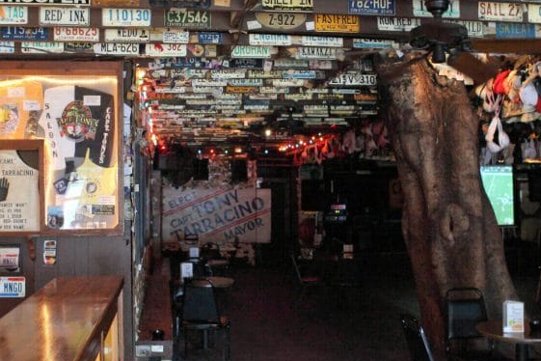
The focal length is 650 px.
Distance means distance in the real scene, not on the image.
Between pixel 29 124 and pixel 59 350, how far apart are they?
3.36 metres

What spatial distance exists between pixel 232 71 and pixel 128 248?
7.35 feet

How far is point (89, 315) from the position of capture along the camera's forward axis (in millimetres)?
2992

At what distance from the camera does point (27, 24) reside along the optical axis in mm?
4442

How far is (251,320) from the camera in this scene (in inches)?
349

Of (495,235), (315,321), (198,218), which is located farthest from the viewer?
(198,218)

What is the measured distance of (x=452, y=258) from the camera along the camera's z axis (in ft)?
19.9

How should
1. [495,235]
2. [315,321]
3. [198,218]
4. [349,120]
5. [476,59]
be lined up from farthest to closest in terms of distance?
[198,218] > [349,120] > [315,321] > [495,235] > [476,59]

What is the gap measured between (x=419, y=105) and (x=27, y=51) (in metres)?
3.51

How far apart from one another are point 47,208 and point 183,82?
8.08 ft

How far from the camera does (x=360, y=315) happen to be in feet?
30.2

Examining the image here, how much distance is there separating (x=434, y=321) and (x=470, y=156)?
1.63 m

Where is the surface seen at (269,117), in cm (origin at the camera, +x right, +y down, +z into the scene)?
(-1, -102, 1056)

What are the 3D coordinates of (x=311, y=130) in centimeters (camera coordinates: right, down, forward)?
(78, -95, 1249)

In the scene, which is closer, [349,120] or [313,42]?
[313,42]

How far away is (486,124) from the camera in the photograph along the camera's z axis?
25.7ft

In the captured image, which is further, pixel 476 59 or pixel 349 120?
pixel 349 120

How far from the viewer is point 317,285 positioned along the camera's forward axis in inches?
465

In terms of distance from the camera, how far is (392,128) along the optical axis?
6488mm

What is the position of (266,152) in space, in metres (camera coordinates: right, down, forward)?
(-0.10, -0.77, 17.59)

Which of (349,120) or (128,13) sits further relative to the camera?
(349,120)

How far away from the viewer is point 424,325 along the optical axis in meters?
6.58

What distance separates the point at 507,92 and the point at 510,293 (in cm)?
193
